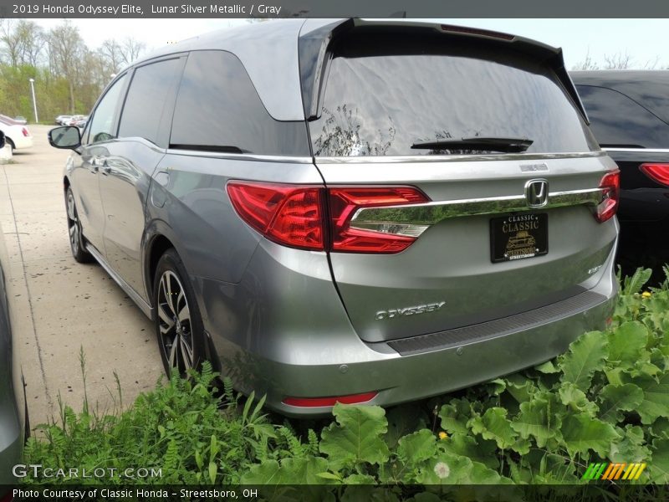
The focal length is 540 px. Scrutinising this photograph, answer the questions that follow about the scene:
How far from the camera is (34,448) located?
1934 mm

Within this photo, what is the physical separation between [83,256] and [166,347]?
2.78 meters

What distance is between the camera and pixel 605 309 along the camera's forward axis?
2480mm

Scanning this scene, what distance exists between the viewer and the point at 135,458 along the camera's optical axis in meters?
1.98

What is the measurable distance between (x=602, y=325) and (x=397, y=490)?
1.27m

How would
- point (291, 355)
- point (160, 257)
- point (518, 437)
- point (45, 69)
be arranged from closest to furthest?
point (291, 355), point (518, 437), point (160, 257), point (45, 69)

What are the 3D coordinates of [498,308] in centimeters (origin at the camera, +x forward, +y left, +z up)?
(212, -64, -22)

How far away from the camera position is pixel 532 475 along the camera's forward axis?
2.07 metres

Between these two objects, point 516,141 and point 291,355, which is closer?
point 291,355

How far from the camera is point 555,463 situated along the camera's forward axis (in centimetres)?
207

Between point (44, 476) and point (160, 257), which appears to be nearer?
point (44, 476)

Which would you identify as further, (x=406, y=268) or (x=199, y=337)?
(x=199, y=337)

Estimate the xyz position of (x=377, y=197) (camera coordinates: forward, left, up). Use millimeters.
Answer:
(1775, -141, 177)

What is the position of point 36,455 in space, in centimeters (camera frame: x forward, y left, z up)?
(194, 107, -73)

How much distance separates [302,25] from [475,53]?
731 mm

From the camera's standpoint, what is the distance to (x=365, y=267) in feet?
5.89

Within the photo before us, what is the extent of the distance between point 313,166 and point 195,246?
0.71m

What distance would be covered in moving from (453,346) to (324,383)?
0.49 meters

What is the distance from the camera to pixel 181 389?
7.83 ft

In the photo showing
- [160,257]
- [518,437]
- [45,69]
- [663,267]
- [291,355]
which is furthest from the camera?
[45,69]

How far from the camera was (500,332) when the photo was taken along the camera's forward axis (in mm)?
2088

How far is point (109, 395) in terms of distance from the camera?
2.79 m

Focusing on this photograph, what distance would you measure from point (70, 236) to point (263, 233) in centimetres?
423
